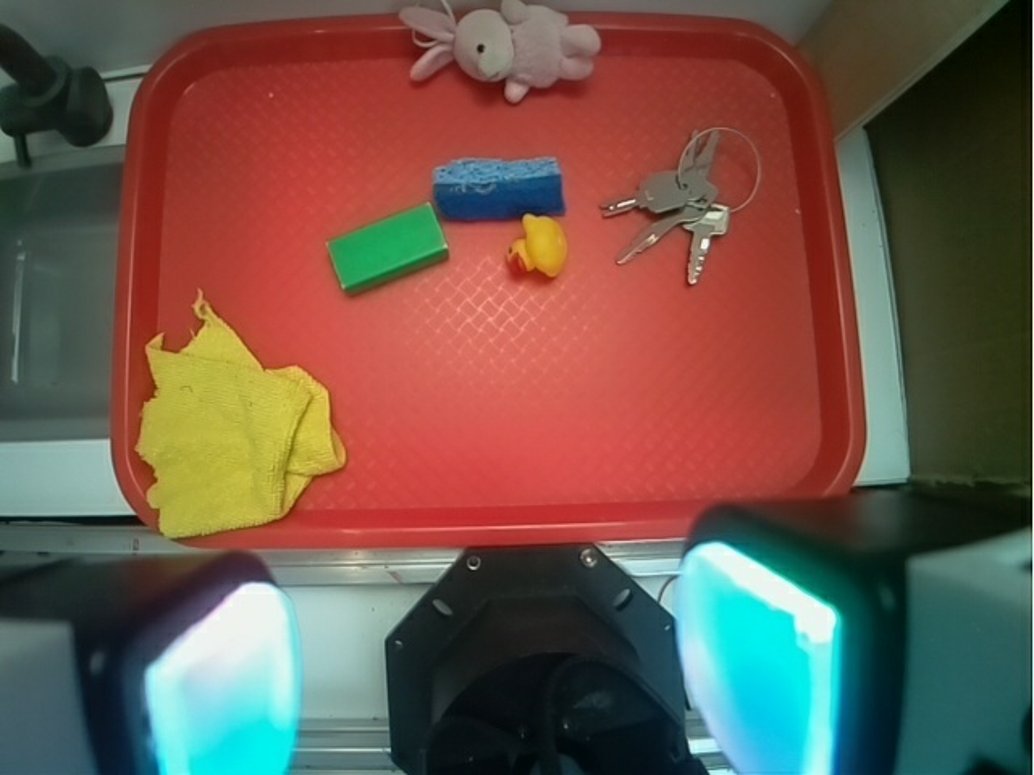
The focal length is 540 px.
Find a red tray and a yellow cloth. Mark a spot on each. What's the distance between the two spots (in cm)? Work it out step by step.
Red tray: at (647, 438), depth ≈ 28.7 cm
Yellow cloth: at (228, 423), depth ≈ 27.6 cm
Difference across the image ≈ 22.2 cm
Depth difference = 28.7 - 27.6 = 1.1 cm
Straight-line distance = √(difference across the image² + depth difference²) = √(22.2² + 1.1²) = 22.2 cm
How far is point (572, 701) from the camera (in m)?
0.199
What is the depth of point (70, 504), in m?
0.287
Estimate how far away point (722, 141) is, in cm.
30.4
